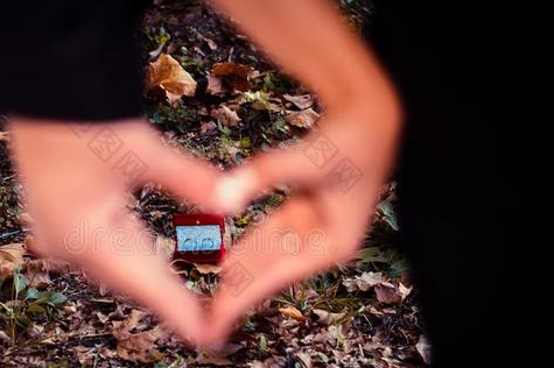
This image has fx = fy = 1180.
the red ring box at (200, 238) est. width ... 0.06 m
